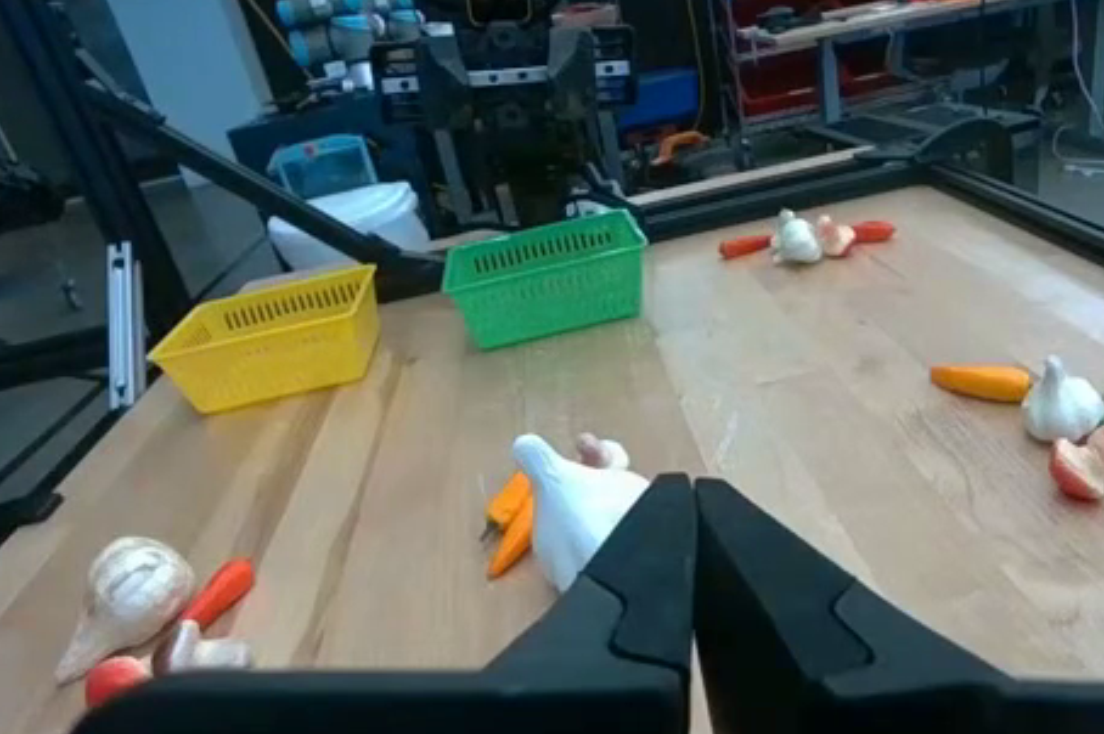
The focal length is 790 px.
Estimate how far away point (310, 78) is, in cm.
264.0
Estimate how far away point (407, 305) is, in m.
0.723
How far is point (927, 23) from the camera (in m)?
3.161
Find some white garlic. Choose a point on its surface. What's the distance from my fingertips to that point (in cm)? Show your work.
Where the fingertips would meet: at (701, 506), depth ≈ 10.9 cm
White garlic: at (1066, 407), depth ≈ 35.6 cm
Forward = object depth − fingertip depth = 35.6 − 10.9 = 24.7 cm
Right of the fingertips ≈ 19.0 cm
Down from the fingertips ≈ -0.3 cm
Total distance = √(forward² + right² + down²) = √(24.7² + 19.0² + (-0.3)²) = 31.2 cm
